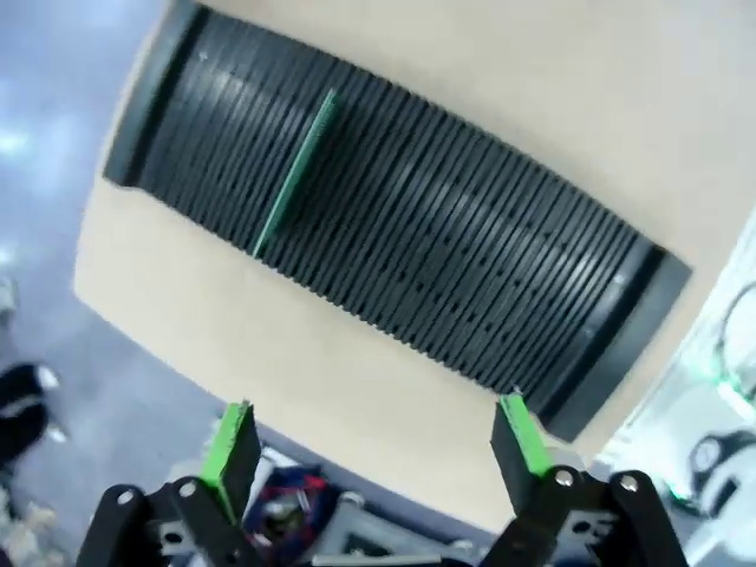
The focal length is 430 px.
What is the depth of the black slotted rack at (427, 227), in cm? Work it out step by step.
Actual size ≈ 17.6 cm
Opposite edges: (338, 304), (447, 112)
Size in the image = √((447 − 338)² + (304 − 112)²) = 221 px
Distance from the camera = focal length × actual size ÷ size in the image = 430 × 17.6 ÷ 221 = 34.2 cm
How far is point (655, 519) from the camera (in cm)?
7.7
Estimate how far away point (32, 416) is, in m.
1.629
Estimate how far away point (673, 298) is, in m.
0.278
